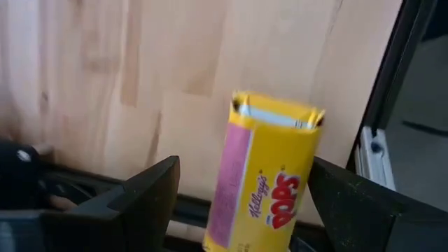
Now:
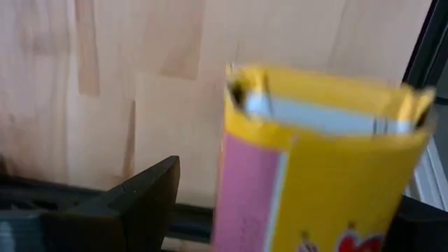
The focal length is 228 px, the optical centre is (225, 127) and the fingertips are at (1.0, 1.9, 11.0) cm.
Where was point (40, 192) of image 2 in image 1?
[81, 178]
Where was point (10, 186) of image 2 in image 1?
[58, 172]
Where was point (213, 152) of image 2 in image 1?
[217, 153]
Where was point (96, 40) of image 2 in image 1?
[138, 65]
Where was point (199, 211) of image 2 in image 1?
[203, 203]
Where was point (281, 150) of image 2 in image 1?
[251, 129]
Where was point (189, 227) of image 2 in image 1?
[194, 214]
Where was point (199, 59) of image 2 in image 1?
[213, 83]
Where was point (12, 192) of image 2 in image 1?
[60, 176]
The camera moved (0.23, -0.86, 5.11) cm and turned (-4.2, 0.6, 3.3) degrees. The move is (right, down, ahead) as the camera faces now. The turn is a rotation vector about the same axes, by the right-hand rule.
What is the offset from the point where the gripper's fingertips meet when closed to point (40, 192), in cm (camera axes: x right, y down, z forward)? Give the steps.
In image 1: (81, 178)
Lens distortion: small
With the camera's turn undone = (81, 178) rotated by (4.2, -0.6, -3.3) degrees = (82, 169)
Shift in x = 82 - 40 = 42 px
Pixels from centre = 82 - 225 = -143 px
Depth = (focal length * move right - pixels from centre * move ahead) / shift = (228 * 0.23 - (-143) * 5.11) / 42 = (52.44 - (-730.73)) / 42 = 783.17 / 42 = 18.6 cm
Right of the camera ~ -15.3 cm
Down from the camera ~ 5.3 cm
Offset = (right, down, depth) - fingertips = (-15.3, 5.3, 18.6) - (1.0, 1.9, 11.0) = (-16.3, 3.4, 7.6) cm
Between the fingers? no
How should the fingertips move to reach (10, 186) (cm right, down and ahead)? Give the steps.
In image 1: (58, 172)
Lens distortion: small
With the camera's turn undone = (58, 172) rotated by (4.2, -0.6, -3.3) degrees = (59, 165)
Shift in x = 59 - 10 = 49 px
Pixels from centre = 59 - 225 = -166 px
Depth = (focal length * move right - pixels from centre * move ahead) / shift = (228 * 0.23 - (-166) * 5.11) / 49 = (52.44 - (-848.26)) / 49 = 900.7 / 49 = 18.4 cm
Right of the camera ~ -17.6 cm
Down from the camera ~ 4.8 cm
Offset = (right, down, depth) - fingertips = (-17.6, 4.8, 18.4) - (1.0, 1.9, 11.0) = (-18.6, 2.9, 7.4) cm
Between the fingers? no
